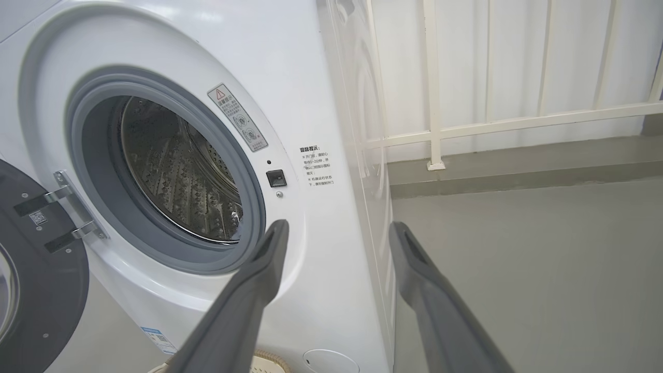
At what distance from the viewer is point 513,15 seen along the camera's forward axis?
78.3cm

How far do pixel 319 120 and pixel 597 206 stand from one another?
97.9 cm

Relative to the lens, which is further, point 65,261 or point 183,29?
point 65,261

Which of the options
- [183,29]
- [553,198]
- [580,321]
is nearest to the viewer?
[183,29]

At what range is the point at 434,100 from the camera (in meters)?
0.92

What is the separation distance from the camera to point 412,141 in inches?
39.01

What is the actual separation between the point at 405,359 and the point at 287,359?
22.4 centimetres

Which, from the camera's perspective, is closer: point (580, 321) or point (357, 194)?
point (357, 194)

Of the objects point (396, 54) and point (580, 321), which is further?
point (396, 54)

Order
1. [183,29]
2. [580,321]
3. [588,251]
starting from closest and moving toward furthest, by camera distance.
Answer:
[183,29] → [580,321] → [588,251]

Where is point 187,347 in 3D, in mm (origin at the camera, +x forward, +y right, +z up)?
(55, -32, -36)

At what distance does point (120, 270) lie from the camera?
1.513 feet

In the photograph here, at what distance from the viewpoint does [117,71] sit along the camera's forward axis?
28.7 cm

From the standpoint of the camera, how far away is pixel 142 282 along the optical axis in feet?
1.53

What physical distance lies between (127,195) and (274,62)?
15.71 inches

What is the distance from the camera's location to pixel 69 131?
0.34 metres

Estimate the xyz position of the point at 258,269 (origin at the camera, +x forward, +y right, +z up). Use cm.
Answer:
(7.7, -2.2, -2.6)

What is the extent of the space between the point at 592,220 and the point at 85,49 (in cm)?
115.5

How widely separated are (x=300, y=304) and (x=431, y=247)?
0.51 meters

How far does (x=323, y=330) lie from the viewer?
387mm

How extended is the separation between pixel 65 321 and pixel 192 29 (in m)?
0.53

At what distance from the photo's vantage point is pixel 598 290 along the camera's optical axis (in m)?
0.51

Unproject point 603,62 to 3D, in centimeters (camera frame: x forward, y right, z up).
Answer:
(77.7, 88.4, 40.2)
